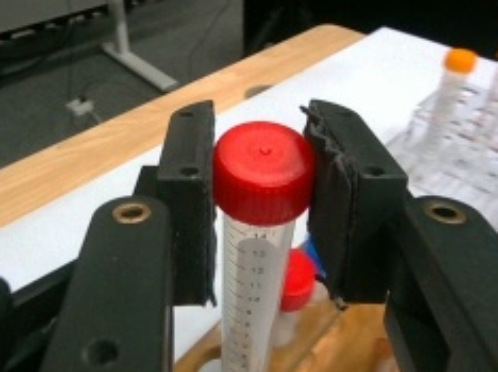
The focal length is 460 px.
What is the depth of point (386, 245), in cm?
7.4
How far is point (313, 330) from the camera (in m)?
0.20
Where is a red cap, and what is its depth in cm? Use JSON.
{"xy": [301, 268], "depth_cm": 16.6}
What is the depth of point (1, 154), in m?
1.44
